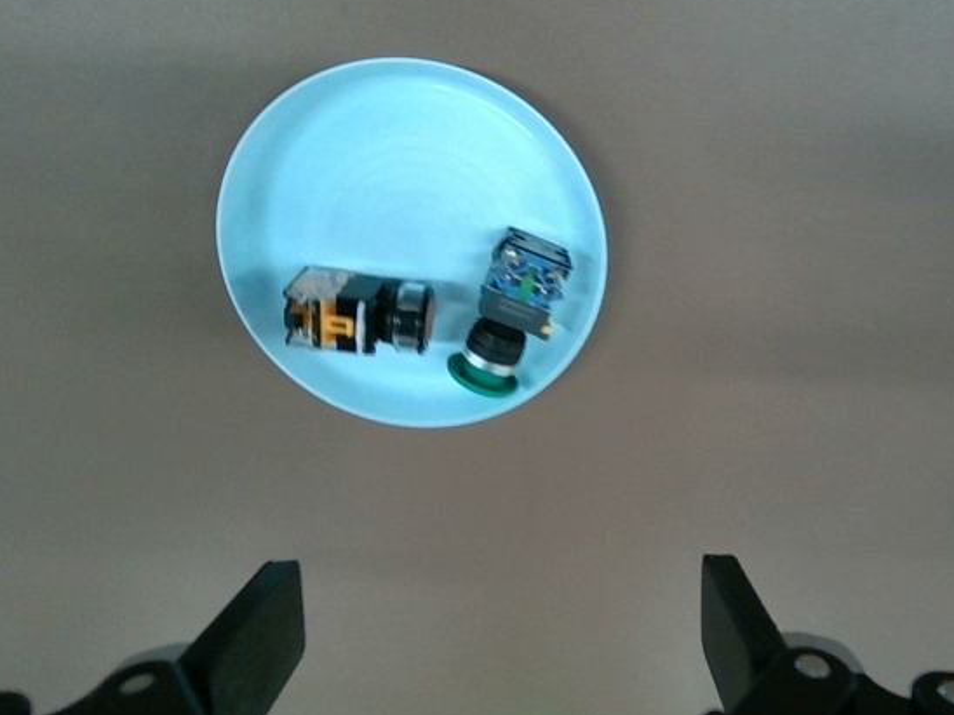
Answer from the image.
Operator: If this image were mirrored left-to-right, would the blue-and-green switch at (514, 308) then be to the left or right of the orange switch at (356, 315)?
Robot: left
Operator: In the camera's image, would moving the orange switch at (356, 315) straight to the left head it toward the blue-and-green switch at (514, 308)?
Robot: no
